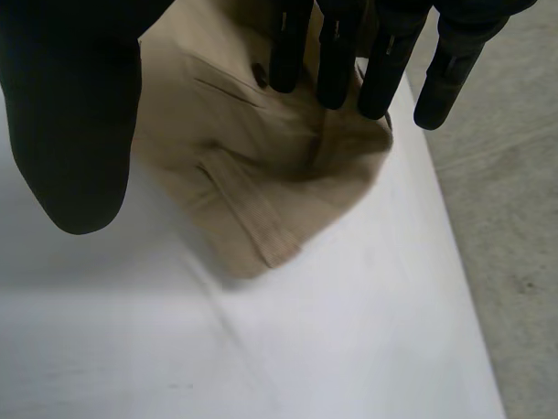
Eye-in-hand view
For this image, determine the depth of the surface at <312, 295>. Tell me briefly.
About 20.6 cm.
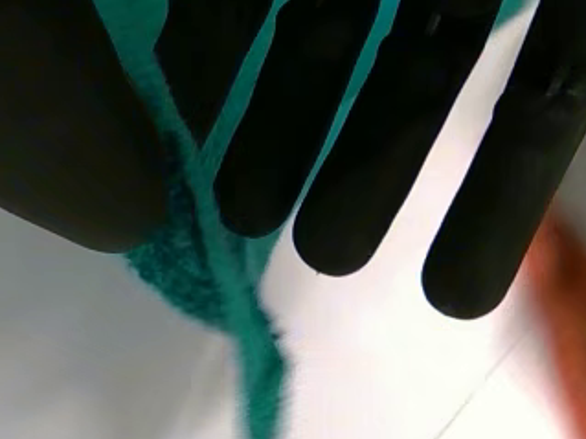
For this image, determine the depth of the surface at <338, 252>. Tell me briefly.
About 13.9 cm.
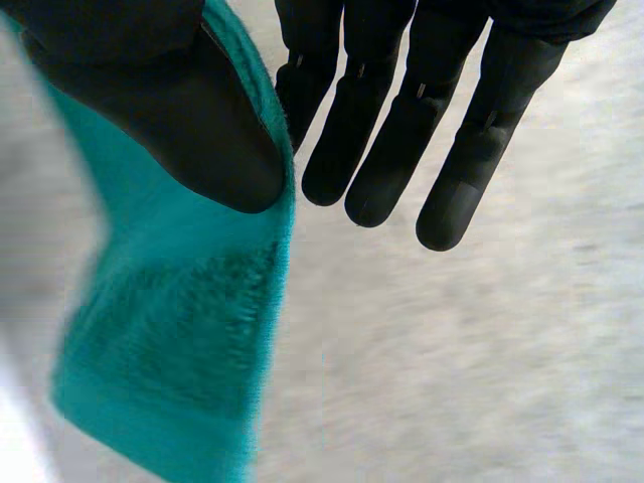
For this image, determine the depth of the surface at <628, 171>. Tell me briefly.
About 65.8 cm.
